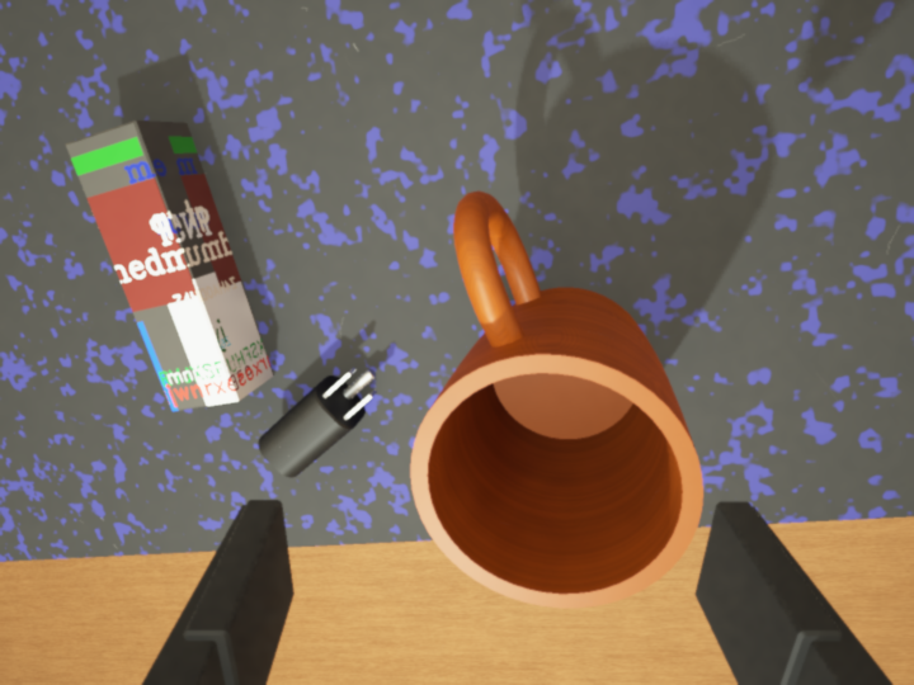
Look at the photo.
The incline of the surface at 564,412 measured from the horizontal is 0 degrees.
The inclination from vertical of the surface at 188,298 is 90 degrees.
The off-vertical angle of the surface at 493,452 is 3 degrees.
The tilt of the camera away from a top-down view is 22 degrees.
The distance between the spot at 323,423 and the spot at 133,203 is 11.3 centimeters.
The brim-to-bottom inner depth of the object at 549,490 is 8.6 centimeters.
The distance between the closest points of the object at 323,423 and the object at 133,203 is 1.7 centimeters.
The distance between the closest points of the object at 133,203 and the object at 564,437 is 9.7 centimeters.
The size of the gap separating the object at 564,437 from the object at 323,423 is 4.2 centimeters.
